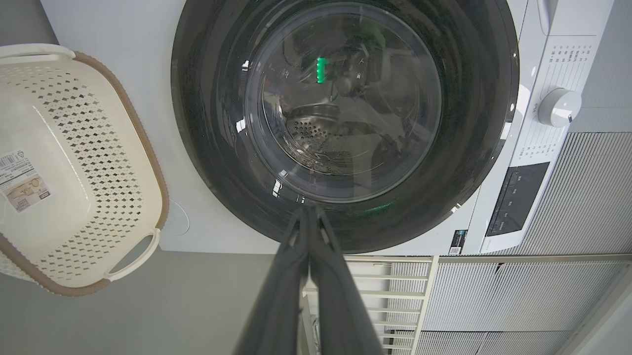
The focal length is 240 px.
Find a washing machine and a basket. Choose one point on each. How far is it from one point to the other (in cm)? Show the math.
Washing machine: pixel (380, 111), depth ≈ 39.4 cm
Basket: pixel (84, 200), depth ≈ 42.0 cm
Gap in the image plane ≈ 54.2 cm
Depth gap = 42.0 − 39.4 = 2.6 cm
Distance = √(gap in the image plane² + depth gap²) = √(54.2² + 2.6²) = 54.3 cm
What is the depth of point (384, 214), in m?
0.41
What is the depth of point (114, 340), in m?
0.47
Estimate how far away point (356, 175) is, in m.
0.44
